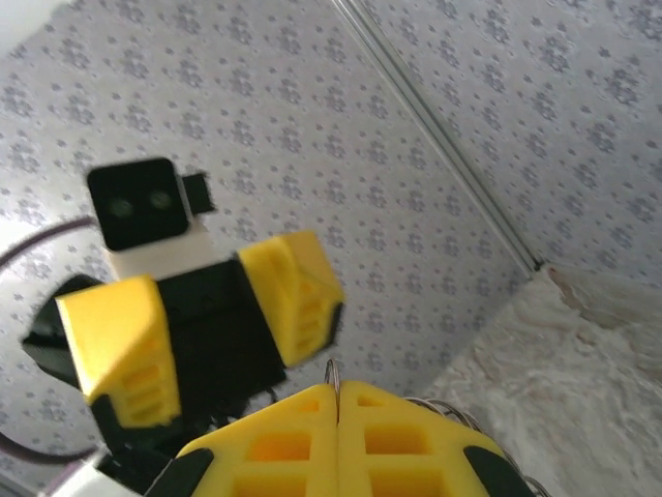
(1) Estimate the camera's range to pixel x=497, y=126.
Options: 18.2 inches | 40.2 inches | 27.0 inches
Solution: 27.0 inches
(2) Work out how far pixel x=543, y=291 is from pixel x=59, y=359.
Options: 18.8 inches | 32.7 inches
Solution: 32.7 inches
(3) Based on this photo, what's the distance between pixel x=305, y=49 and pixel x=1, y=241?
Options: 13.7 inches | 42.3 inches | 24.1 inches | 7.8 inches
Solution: 24.1 inches
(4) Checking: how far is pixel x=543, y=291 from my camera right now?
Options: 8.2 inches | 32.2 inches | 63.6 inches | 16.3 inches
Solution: 32.2 inches
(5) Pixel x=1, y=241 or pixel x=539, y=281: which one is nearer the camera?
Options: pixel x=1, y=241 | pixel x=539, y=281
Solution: pixel x=1, y=241
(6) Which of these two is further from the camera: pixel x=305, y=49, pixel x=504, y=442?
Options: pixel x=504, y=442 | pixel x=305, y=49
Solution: pixel x=305, y=49
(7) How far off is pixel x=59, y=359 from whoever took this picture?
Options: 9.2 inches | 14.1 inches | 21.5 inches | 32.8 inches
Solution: 9.2 inches
